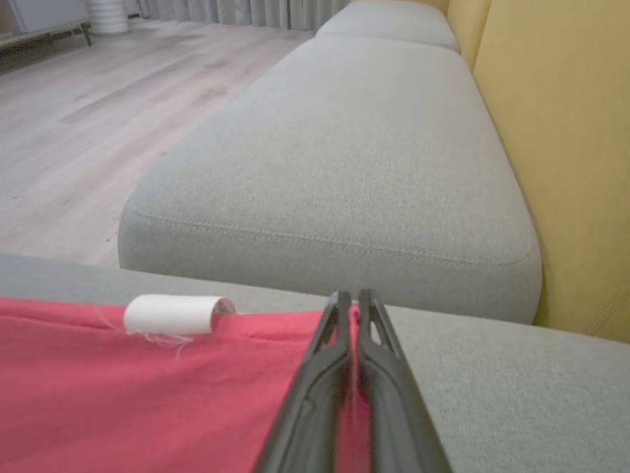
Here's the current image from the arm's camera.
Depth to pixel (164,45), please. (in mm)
Relative to the camera, pixel (164,45) sits at a depth of 2597 mm.
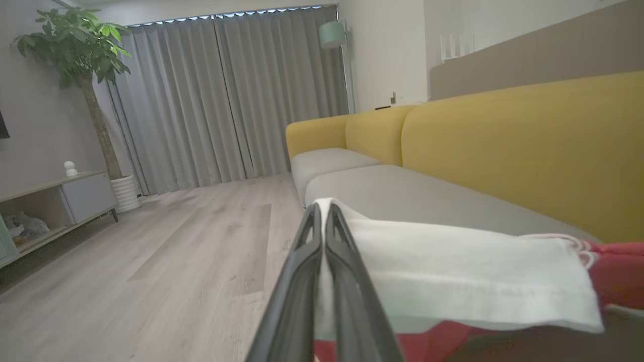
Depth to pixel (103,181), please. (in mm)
Relative to the camera, pixel (103,181) sits at a depth of 2105 mm.
